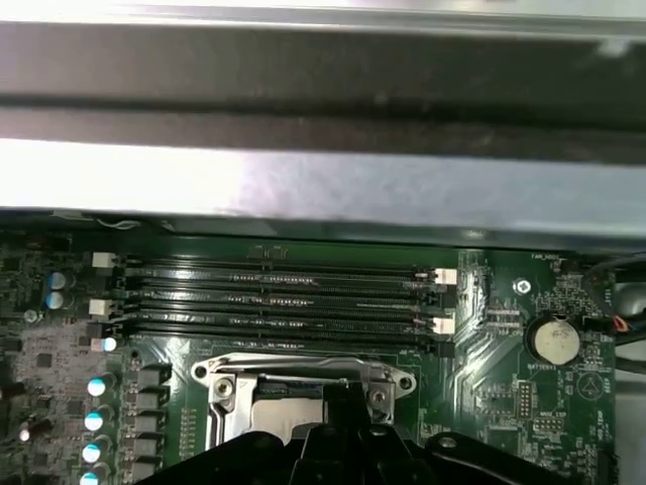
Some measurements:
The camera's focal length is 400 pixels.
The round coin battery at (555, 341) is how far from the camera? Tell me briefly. Close to 177 millimeters.
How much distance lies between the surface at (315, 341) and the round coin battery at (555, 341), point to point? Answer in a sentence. The distance is about 107 millimeters.
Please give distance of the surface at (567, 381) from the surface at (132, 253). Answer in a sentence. My estimate is 209 millimeters.
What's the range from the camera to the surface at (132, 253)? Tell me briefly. Roughly 186 millimeters from the viewpoint.
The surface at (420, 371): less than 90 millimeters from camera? no
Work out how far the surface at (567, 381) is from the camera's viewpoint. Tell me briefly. Maybe 182 millimeters.
